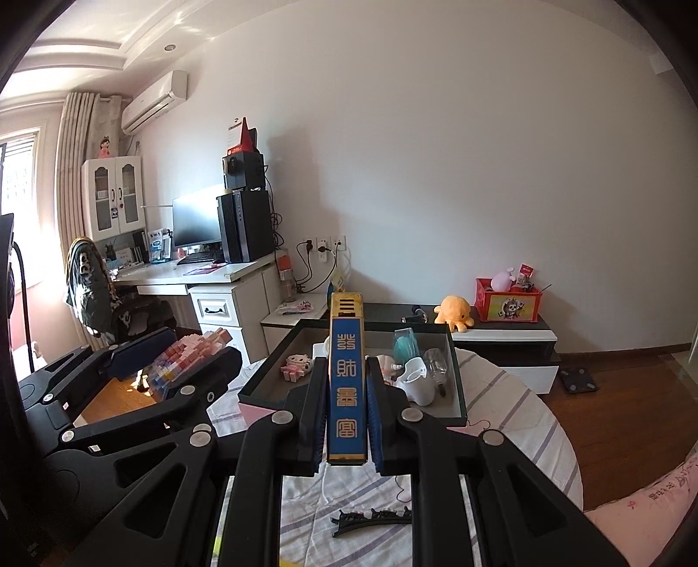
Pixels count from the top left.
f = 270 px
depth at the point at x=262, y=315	135.0 cm
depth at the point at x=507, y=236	121.9 cm
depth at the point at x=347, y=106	120.9 cm
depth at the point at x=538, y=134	96.9 cm
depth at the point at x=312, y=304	141.9 cm
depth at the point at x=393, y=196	132.3 cm
